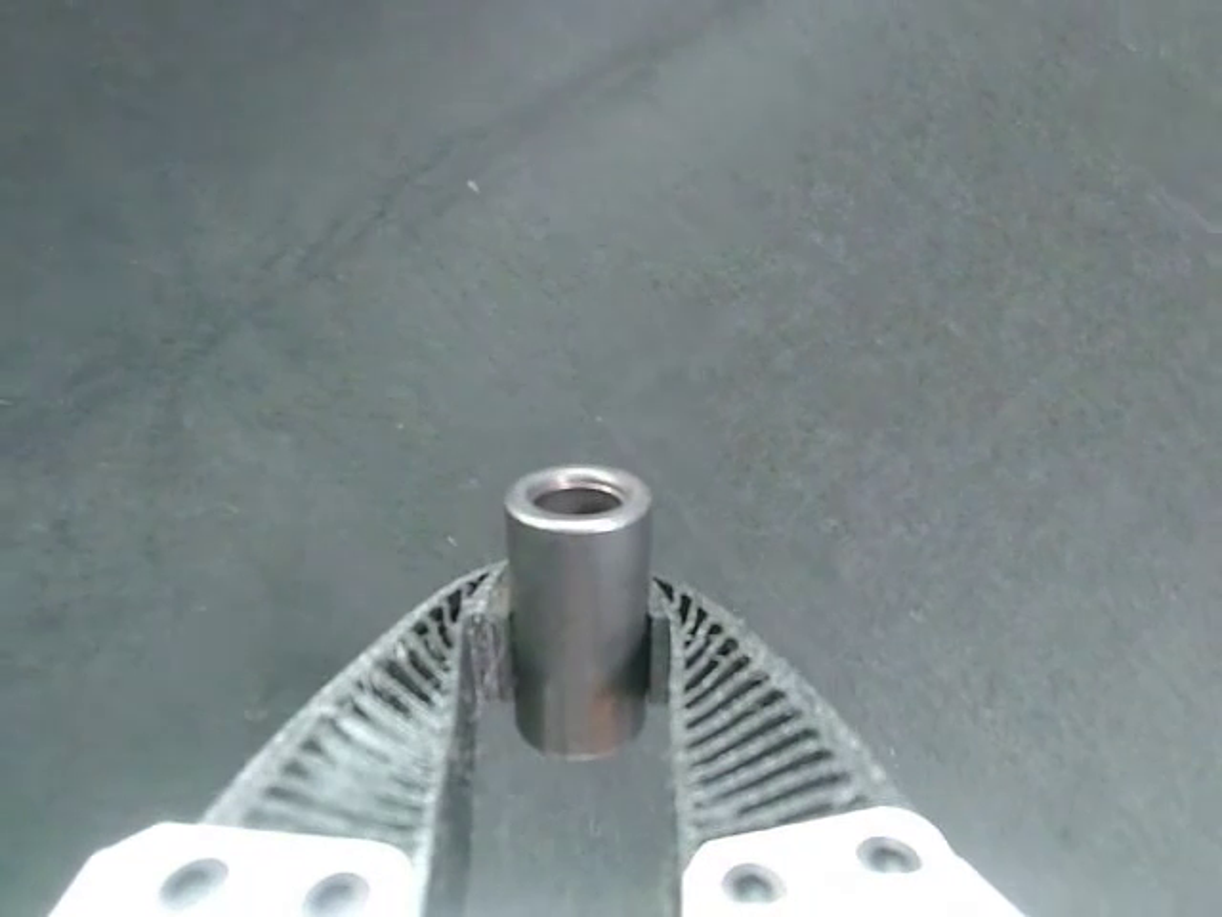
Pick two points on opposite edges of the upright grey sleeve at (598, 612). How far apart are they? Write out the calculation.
True size ≈ 1.9 cm
Endpoints: (512, 612), (648, 612)
Size in the image = 648 - 512 = 136 px
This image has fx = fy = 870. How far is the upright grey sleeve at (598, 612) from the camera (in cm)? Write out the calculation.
Depth = focal length × true size / size in the image = 870 × 1.9 / 136 = 12.2 cm
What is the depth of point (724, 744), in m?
0.09
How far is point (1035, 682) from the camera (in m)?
0.21
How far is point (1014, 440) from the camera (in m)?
0.23
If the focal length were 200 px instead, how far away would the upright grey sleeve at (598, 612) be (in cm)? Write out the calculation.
Depth = focal length × true size / size in the image = 200 × 1.9 / 136 = 2.8 cm
